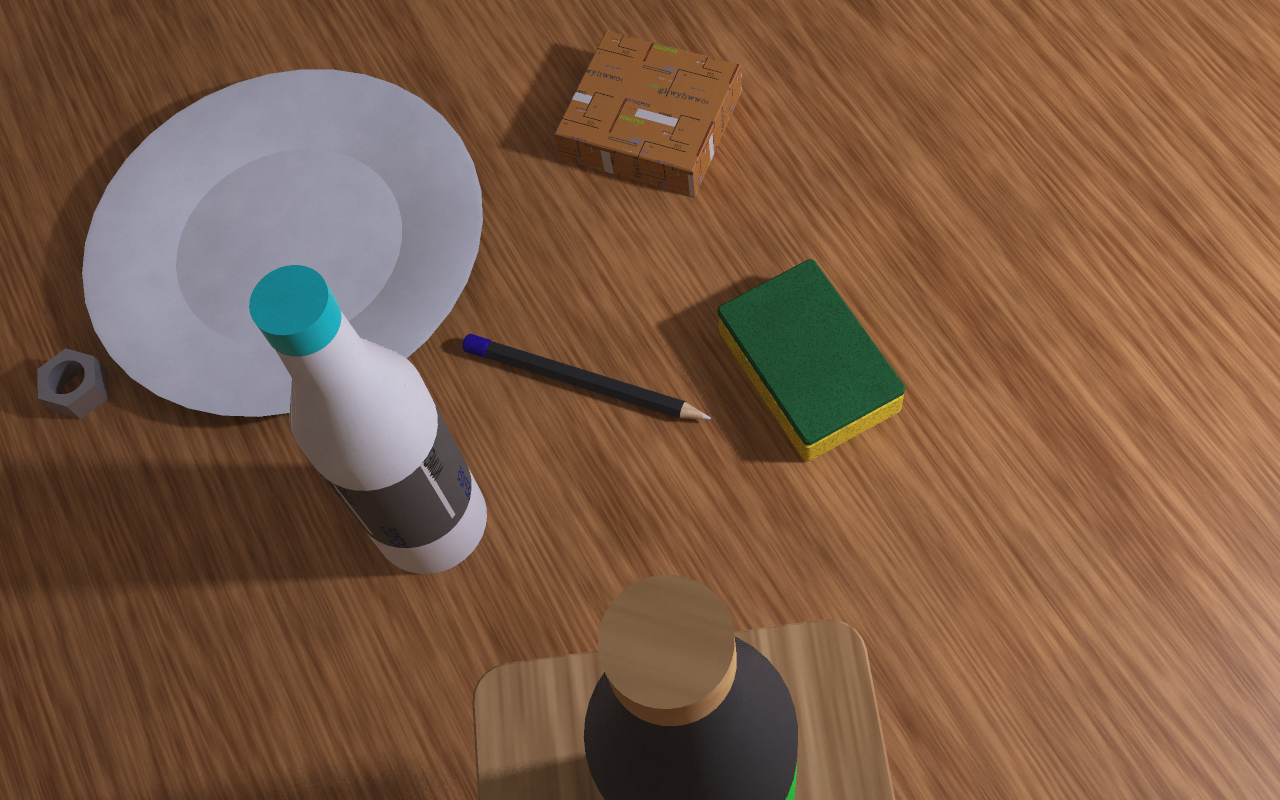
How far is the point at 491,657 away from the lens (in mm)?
681

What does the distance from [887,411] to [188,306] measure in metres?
0.397

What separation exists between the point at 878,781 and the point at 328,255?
1.472 ft

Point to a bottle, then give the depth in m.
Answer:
(370, 427), 0.566 m

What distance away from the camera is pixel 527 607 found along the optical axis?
0.691 meters

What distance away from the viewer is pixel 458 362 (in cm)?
75.5

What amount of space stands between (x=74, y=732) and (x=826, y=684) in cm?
39.2

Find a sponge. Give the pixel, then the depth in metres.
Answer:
(810, 359), 0.706 metres

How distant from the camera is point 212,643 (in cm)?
69.8

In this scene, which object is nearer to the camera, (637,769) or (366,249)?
(637,769)

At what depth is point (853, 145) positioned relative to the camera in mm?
794

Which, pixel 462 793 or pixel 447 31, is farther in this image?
pixel 447 31

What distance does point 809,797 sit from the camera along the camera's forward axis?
50.6 cm

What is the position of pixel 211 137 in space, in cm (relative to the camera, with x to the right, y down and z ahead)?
(-25.7, -15.8, 82.4)

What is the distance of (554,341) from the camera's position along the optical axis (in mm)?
756

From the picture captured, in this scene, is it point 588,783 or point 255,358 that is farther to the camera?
point 255,358

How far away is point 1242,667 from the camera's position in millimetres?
646

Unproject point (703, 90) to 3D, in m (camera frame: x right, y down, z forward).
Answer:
(0.036, -0.178, 0.788)

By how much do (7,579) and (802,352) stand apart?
1.426ft
